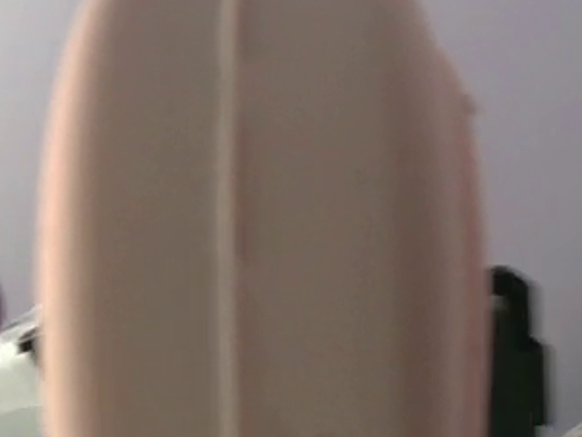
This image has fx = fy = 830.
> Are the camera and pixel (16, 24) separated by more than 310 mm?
Yes
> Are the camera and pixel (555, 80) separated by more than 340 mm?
Yes
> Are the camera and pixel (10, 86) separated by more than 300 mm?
Yes
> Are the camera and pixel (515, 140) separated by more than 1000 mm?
No
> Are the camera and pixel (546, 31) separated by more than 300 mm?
Yes
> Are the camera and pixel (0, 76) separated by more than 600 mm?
Yes
